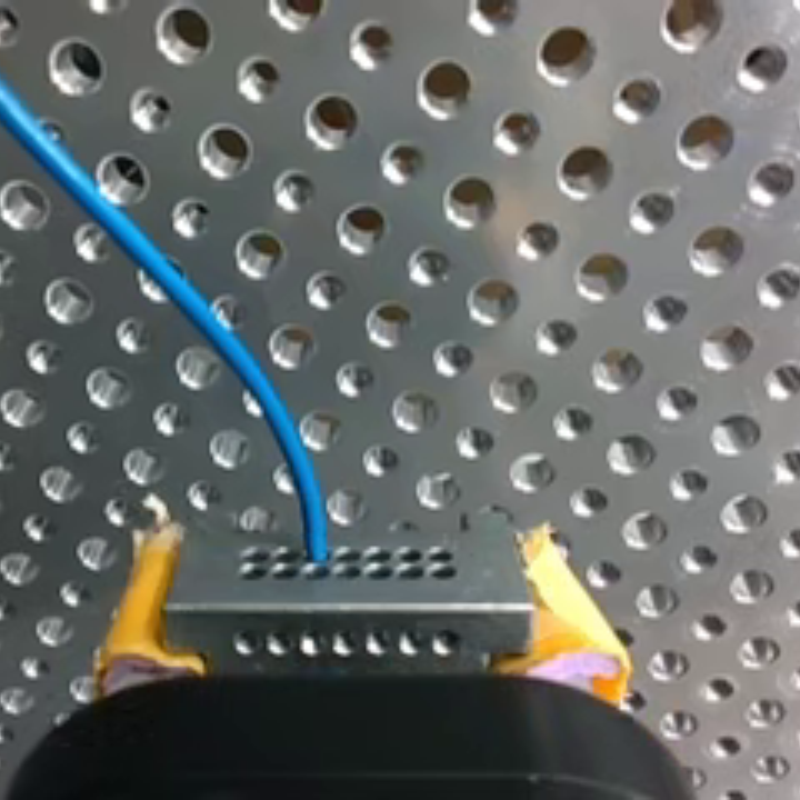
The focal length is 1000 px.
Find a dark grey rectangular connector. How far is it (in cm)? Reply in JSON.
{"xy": [408, 608], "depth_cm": 12.0}
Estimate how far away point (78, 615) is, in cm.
24.3
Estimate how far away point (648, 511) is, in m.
0.214
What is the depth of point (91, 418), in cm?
21.3
